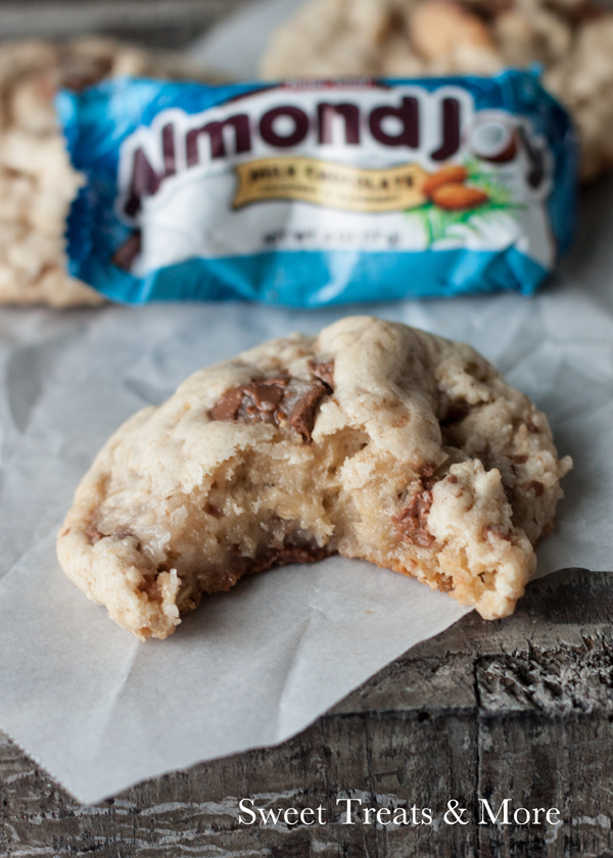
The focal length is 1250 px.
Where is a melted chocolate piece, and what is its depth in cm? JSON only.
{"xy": [274, 403], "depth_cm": 18.4}
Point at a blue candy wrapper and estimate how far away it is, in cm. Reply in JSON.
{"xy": [319, 189], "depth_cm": 24.8}
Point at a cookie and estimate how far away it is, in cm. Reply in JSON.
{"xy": [319, 476], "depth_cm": 18.2}
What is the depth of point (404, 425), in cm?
17.9
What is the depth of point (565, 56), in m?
0.28
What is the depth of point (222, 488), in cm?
18.1
